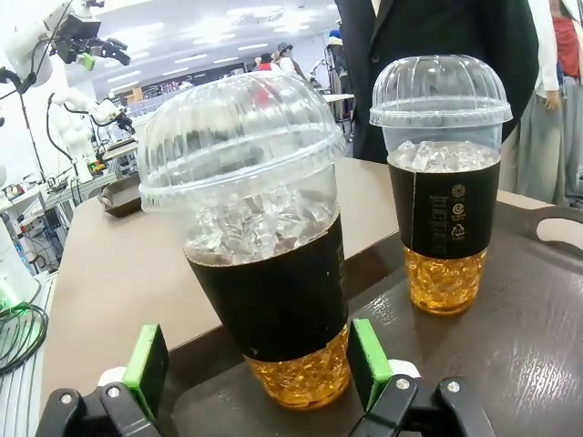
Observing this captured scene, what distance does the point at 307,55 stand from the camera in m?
6.07

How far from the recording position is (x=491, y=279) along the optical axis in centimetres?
24.8

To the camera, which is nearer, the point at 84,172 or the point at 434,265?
the point at 434,265

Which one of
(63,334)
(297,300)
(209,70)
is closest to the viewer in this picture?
(297,300)

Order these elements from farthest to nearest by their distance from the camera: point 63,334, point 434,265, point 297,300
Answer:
1. point 63,334
2. point 434,265
3. point 297,300

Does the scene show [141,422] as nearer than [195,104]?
Yes

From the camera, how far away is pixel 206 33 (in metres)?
5.20

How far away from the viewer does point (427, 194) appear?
0.591 feet

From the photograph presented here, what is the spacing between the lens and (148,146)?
11.4 centimetres

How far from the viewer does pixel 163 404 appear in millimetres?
196

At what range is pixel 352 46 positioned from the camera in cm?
57.0

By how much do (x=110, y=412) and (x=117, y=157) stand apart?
2.49m

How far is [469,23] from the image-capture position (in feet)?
1.29

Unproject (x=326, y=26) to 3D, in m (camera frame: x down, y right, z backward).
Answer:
(-4.129, 0.709, -5.906)

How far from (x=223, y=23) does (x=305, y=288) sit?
21.282 feet

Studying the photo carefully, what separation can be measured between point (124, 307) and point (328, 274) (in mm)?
280

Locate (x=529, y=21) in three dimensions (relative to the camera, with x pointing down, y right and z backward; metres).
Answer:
(-0.326, 0.376, -0.347)

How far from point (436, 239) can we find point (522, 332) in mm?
102

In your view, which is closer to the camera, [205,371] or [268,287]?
[268,287]

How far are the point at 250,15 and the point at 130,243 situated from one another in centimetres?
634.1

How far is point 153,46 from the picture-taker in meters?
4.94

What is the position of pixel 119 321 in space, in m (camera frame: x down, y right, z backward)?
(0.098, -0.178, -0.300)

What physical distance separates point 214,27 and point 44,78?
5825mm
